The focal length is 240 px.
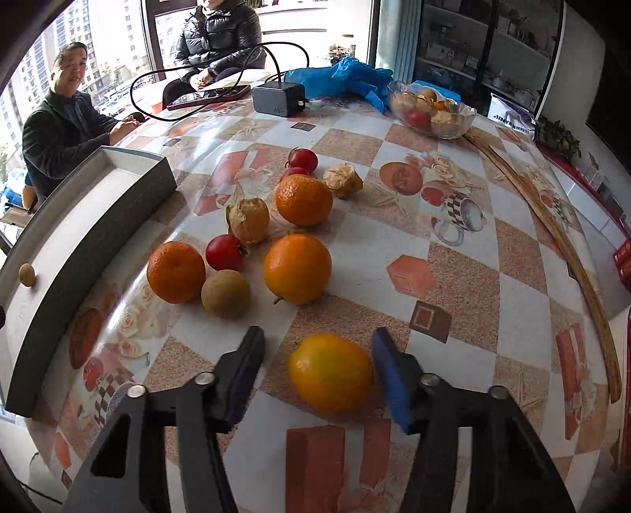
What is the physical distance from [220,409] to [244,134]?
280 mm

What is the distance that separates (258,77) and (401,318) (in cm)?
59.3

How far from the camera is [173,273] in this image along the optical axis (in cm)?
11.3

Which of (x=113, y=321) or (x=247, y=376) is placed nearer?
(x=247, y=376)

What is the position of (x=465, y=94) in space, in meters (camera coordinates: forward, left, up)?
(1.088, -0.979, 1.171)

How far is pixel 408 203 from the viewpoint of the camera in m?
0.183

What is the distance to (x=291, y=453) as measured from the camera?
3.57 inches

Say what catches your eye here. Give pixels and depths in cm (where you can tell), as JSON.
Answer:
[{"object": "brown fruit", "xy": [226, 294], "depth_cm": 11.4}, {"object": "long wooden stick", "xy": [552, 221]}, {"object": "charger block", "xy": [278, 101], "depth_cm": 25.6}, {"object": "yellow-orange citrus", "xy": [330, 373], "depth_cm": 8.8}]

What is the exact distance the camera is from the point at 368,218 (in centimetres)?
17.1

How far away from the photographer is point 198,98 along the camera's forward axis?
1.101 feet

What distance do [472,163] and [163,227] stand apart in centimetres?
33.7

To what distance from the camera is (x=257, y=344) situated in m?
0.103

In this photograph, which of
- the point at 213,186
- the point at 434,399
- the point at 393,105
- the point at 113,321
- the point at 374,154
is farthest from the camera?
the point at 393,105

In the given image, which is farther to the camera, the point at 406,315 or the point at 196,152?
the point at 196,152

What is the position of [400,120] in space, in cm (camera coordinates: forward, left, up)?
(26.4, -10.8, 19.6)

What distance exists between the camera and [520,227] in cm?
18.1

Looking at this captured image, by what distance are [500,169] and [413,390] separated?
1.051ft

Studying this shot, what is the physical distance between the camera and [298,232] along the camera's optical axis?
16.2 cm
